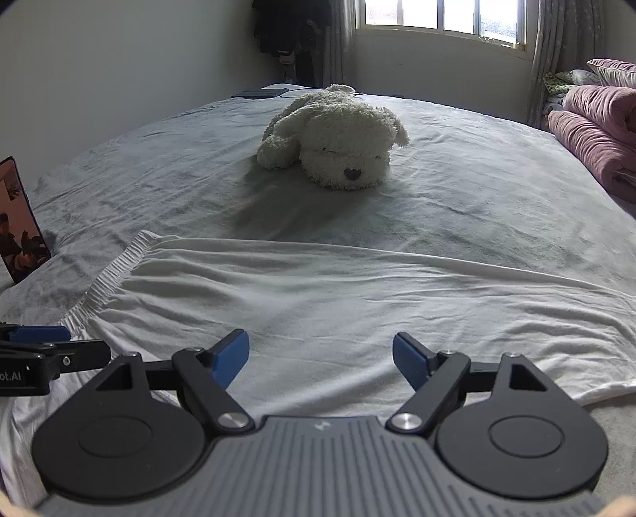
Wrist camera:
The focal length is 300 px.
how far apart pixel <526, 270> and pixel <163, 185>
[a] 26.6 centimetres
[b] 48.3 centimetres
b
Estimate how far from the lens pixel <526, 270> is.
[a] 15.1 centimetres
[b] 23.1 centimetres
b
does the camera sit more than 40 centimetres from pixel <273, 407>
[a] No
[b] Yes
a
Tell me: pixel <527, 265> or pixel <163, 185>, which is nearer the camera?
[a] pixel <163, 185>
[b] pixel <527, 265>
b
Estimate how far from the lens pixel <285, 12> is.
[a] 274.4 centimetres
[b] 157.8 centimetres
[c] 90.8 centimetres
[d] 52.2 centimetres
b
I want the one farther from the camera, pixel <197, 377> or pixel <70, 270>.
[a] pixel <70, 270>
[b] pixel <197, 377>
a
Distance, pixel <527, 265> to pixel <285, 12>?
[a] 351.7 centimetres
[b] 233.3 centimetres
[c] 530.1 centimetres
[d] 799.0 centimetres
b
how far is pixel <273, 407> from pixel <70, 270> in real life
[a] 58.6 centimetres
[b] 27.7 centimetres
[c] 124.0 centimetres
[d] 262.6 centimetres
b
